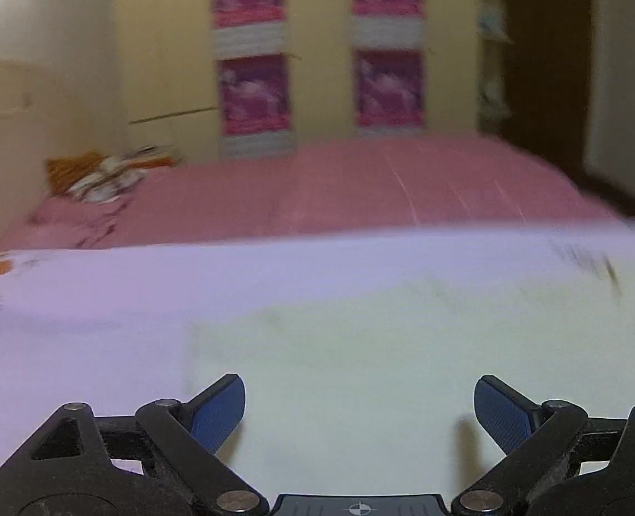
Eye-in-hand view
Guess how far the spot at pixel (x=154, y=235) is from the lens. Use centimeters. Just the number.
113.0

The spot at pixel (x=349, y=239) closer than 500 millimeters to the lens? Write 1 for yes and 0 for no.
1

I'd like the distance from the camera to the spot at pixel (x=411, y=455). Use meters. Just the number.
0.135

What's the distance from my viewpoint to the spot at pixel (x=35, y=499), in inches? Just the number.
2.1

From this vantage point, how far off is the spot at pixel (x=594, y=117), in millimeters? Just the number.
2651

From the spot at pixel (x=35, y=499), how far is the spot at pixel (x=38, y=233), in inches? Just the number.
52.1

